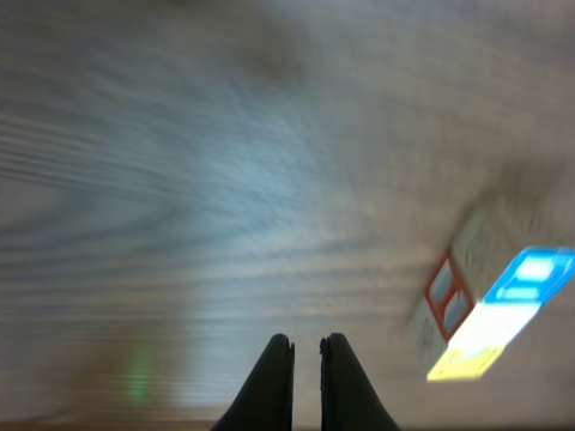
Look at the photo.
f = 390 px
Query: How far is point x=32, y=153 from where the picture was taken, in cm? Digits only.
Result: 12.0
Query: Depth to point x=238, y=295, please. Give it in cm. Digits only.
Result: 17.6
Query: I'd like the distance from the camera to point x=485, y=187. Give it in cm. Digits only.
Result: 14.8
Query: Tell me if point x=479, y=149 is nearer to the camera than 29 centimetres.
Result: Yep
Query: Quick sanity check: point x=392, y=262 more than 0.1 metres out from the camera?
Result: Yep
